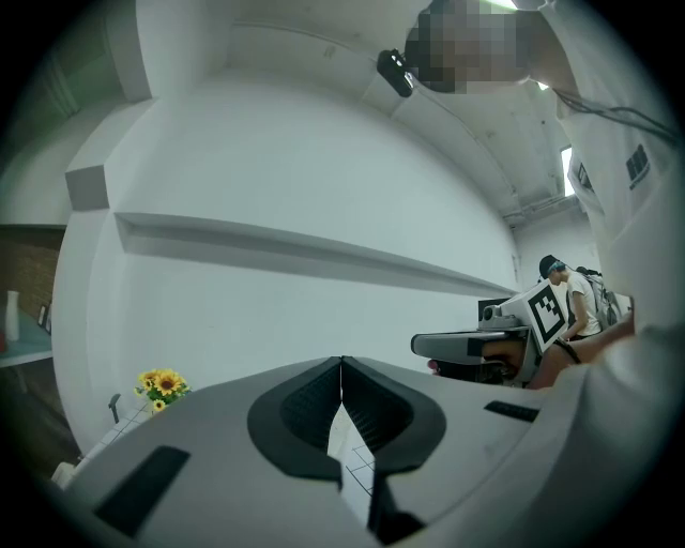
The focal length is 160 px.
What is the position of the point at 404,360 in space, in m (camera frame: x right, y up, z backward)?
(0.424, -0.577, -0.974)

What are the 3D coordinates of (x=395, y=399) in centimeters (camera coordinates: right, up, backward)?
(2.4, -5.4, -5.8)

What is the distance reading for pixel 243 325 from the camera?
0.66m

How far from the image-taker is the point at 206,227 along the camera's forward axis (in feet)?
1.96

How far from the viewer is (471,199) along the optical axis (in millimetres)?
1593

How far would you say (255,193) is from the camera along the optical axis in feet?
2.03

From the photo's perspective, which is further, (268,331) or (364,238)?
(364,238)

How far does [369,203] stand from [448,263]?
2.498 ft

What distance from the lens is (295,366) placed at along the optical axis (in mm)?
93

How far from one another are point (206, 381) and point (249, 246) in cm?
69.4

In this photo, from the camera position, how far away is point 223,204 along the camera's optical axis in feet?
1.83

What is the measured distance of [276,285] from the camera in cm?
74.2

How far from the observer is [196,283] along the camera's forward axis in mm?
600

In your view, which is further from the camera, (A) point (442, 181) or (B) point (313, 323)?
(A) point (442, 181)

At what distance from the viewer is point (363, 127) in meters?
1.00

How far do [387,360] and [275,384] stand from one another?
3.404ft

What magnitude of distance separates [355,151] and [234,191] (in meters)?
0.78

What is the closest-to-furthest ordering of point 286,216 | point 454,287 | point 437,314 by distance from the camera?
point 286,216 → point 437,314 → point 454,287

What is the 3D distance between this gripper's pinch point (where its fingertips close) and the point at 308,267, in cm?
72.9

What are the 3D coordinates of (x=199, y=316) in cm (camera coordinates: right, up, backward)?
(-64.4, -19.1, -58.8)

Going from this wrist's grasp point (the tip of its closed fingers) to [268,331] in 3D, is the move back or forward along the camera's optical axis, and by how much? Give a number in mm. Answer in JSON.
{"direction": "forward", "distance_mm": 591}

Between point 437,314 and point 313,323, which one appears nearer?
point 313,323

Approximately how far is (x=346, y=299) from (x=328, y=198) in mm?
532

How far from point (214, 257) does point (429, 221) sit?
4.448ft

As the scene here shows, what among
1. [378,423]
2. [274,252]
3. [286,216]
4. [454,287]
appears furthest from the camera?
[454,287]

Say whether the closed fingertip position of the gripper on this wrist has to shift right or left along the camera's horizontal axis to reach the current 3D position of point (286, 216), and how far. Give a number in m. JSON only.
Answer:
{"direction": "left", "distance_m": 0.245}

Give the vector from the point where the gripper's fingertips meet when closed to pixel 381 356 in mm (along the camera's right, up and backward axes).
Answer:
(240, -452, -801)
